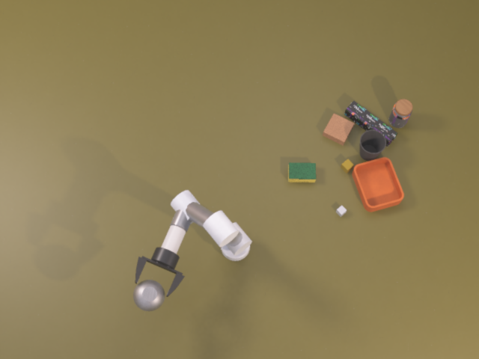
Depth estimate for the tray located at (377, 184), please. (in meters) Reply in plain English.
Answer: The camera is 2.51 metres from the tray located at (377, 184).
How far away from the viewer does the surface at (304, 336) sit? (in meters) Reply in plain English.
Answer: 2.33 metres, roughly.
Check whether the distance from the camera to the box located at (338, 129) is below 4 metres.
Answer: yes
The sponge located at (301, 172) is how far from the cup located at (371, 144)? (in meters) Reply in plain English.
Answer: Approximately 0.27 metres.
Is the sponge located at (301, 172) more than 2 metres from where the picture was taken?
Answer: yes
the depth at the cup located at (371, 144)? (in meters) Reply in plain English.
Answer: Depth: 2.55 metres.
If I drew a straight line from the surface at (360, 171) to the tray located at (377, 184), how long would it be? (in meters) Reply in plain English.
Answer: Straight line: 0.07 metres.
